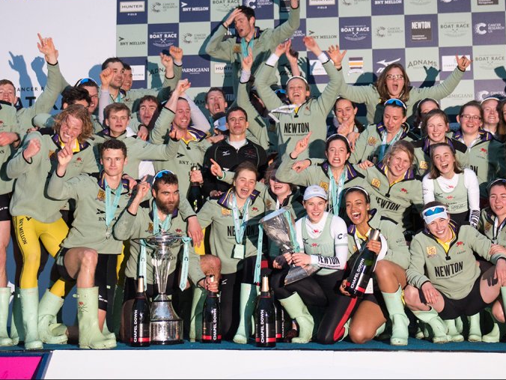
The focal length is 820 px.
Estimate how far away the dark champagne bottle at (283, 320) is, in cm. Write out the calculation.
Opposite edges: (278, 302), (279, 342)
Actual span ≈ 27.8 cm
Span in pixels = √((279 − 278)² + (342 − 302)²) = 40 px
Depth = focal length × actual span / span in pixels = 820 × 27.8 / 40 = 569.9 cm
